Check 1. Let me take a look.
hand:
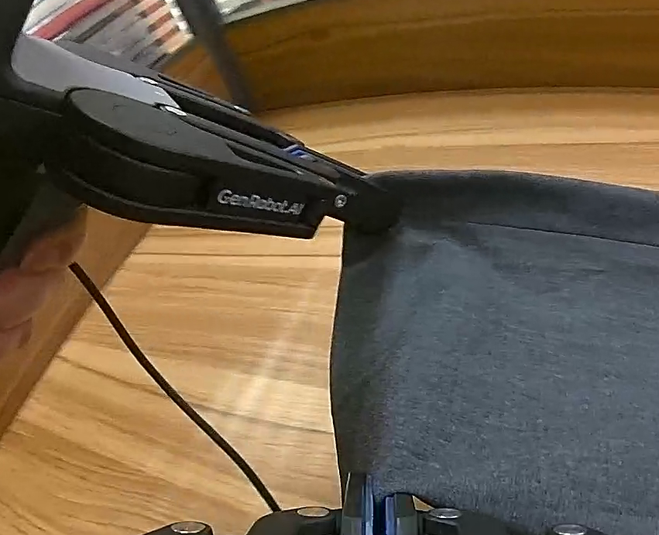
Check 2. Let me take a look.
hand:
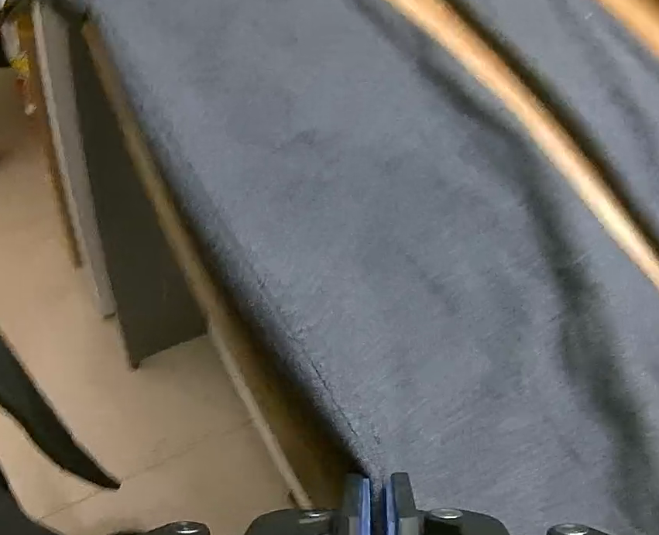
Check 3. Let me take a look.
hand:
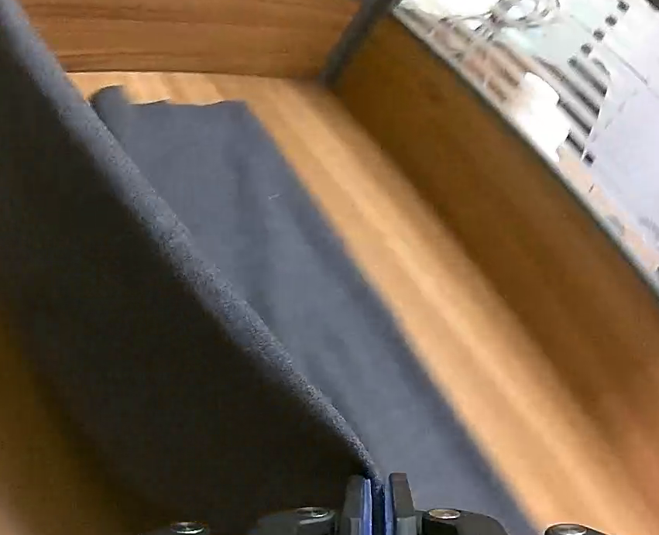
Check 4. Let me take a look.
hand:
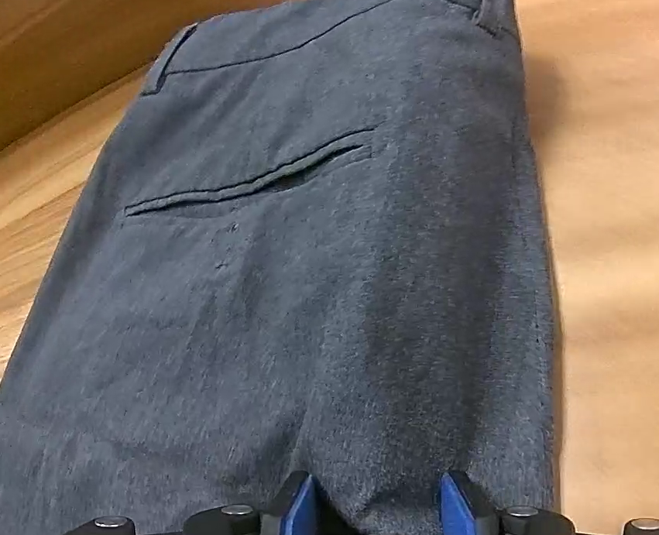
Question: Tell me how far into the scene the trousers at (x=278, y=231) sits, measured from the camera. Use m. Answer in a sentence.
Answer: The trousers at (x=278, y=231) sit 0.186 meters from the camera.

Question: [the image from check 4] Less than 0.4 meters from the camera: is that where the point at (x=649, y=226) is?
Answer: Yes

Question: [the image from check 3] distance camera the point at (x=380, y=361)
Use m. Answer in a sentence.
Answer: The point at (x=380, y=361) appears at a camera distance of 0.419 meters.

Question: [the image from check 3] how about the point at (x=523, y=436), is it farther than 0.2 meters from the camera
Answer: Yes

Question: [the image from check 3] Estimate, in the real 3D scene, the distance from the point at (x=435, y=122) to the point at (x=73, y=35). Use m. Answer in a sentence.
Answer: The vector from the point at (x=435, y=122) to the point at (x=73, y=35) has a length of 0.384 meters.

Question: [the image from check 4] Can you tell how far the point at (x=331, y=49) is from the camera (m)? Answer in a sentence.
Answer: The image puts the point at (x=331, y=49) at a depth of 0.215 meters.

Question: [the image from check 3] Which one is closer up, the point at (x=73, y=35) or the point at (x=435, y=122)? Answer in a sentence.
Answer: Comparing the point at (x=73, y=35) with the point at (x=435, y=122), the nearer to the camera is the point at (x=73, y=35).

